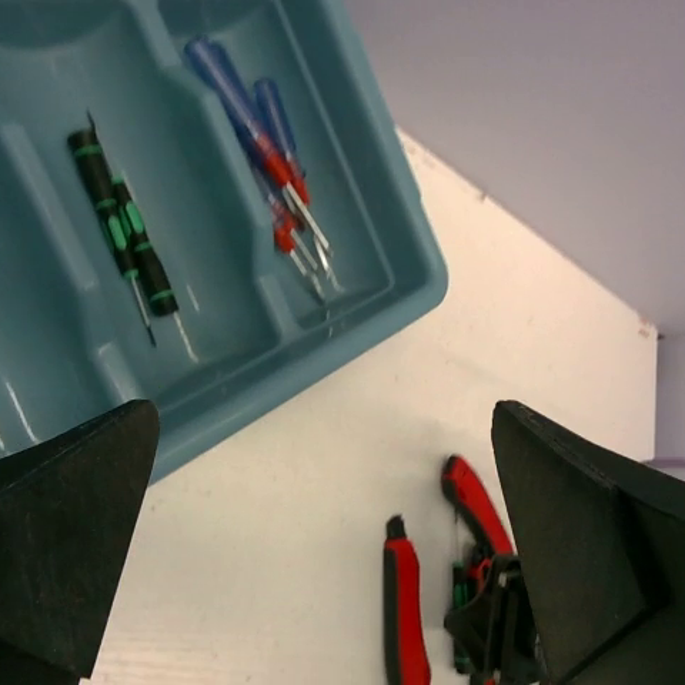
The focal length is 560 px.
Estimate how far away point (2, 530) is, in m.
0.084
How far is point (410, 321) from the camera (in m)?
0.415
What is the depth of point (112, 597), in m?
0.123
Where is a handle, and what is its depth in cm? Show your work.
Position in the image: (403, 635)
Edge pixels: (384, 603), (418, 599)
Apparent size = sqrt((418 - 384)^2 + (603 - 599)^2) = 34 px
True size: about 2.9 cm
Distance = focal length * true size / apparent size = 560 * 2.9 / 34 = 47.8 cm
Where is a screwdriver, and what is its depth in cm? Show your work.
Position in the image: (86, 149)
Edge pixels: (79, 130), (154, 346)
Apparent size = sqrt((154 - 79)^2 + (346 - 130)^2) = 229 px
True size: about 14.6 cm
Distance = focal length * true size / apparent size = 560 * 14.6 / 229 = 35.7 cm
